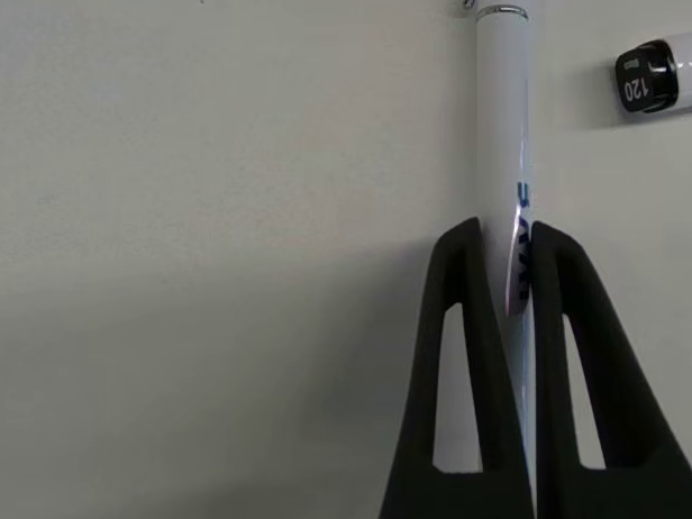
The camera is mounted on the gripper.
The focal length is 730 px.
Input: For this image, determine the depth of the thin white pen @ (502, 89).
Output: Maybe 13.1 centimeters.
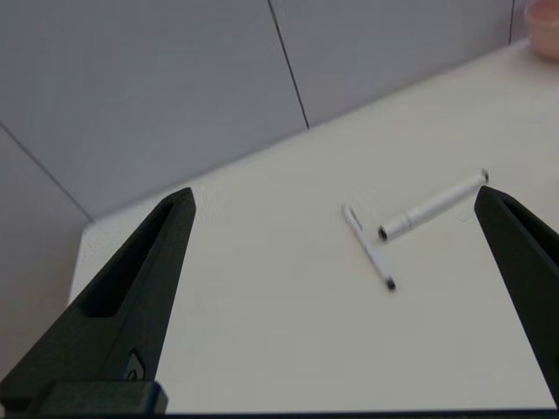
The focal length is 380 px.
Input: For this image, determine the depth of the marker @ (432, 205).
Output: Maybe 42.7 centimeters.
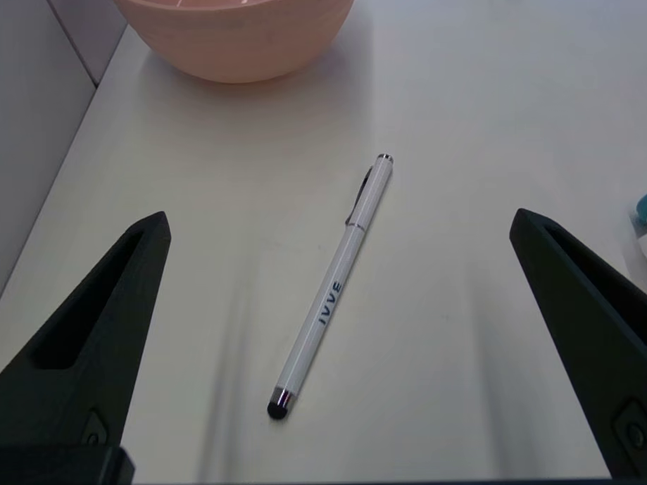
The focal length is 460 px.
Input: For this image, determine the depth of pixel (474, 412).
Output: Maybe 17.8 centimeters.
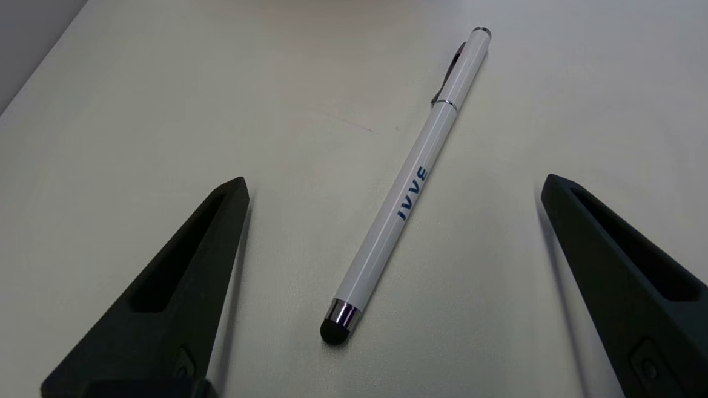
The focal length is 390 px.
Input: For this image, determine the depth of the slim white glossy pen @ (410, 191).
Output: Maybe 12.5 centimeters.
